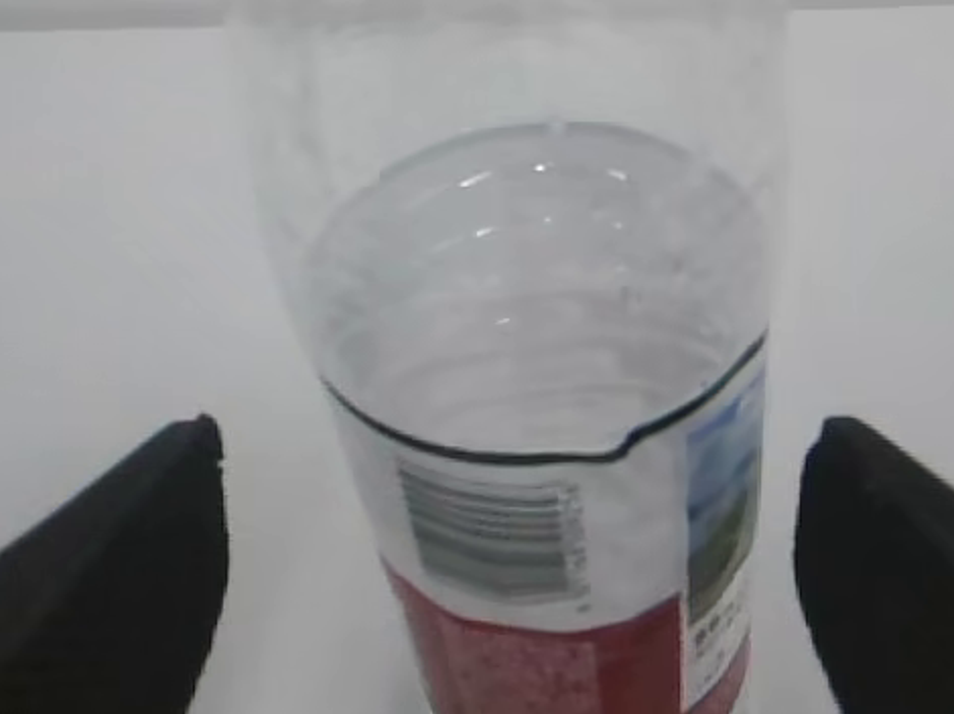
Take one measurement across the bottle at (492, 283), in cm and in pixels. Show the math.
Actual size ≈ 15.0 cm
Edges: (281, 283), (770, 283)
Apparent size = 770 − 281 = 489 px
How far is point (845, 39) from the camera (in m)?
0.388
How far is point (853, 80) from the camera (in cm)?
36.6
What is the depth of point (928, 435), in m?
0.244
